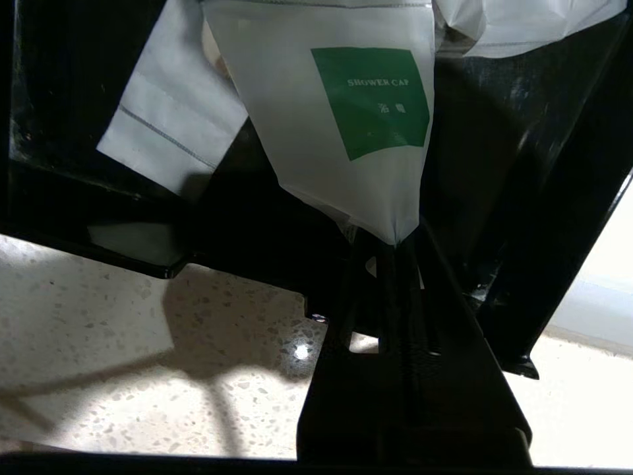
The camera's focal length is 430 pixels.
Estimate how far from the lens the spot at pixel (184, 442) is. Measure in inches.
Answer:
8.7in or so.
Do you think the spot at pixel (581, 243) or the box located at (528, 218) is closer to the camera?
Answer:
The closer one is the spot at pixel (581, 243).
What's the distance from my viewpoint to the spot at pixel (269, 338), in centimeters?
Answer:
Its depth is about 20.0cm.
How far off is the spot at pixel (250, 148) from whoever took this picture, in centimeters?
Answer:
Depth: 16.0cm.
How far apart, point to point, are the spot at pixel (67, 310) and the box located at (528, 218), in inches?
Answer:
About 7.9in, straight-line.
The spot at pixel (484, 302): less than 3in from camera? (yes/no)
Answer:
no
